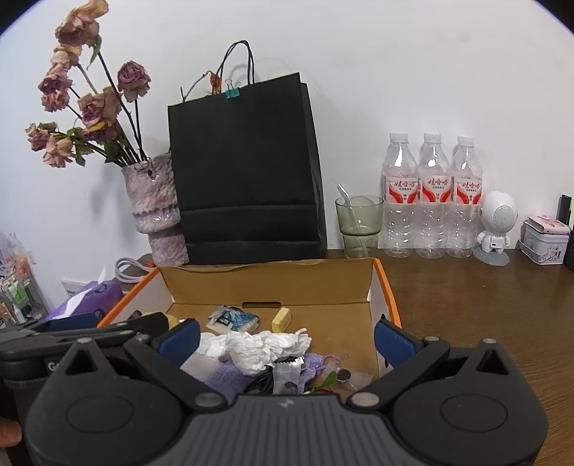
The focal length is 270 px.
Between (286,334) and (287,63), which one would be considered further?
(287,63)

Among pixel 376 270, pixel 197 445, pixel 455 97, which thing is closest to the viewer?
pixel 197 445

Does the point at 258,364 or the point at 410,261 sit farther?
the point at 410,261

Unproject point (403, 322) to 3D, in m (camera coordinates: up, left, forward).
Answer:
(-0.083, -0.148, 0.314)

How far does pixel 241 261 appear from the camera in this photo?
0.472m

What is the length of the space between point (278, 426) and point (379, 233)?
44.8 centimetres

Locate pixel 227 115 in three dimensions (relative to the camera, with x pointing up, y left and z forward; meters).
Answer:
(0.229, 0.097, 0.378)

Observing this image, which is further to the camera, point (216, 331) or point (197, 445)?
point (216, 331)

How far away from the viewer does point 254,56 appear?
401mm

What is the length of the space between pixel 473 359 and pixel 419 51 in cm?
50.8

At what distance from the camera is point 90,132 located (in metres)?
0.322

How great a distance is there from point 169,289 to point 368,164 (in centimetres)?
41.2

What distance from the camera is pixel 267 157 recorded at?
1.261ft

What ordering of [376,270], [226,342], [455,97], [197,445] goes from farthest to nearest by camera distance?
[455,97], [376,270], [226,342], [197,445]

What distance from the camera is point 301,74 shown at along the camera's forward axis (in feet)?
1.322

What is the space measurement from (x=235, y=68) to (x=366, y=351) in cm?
53.2

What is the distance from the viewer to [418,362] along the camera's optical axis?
0.070 metres

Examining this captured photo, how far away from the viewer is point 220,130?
15.33 inches

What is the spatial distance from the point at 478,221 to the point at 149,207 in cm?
62.5

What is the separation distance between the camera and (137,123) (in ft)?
1.245

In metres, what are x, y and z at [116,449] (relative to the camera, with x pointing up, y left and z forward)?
(-0.036, 0.032, 0.033)

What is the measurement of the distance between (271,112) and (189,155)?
16.1 cm

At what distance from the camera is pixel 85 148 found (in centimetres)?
39.1
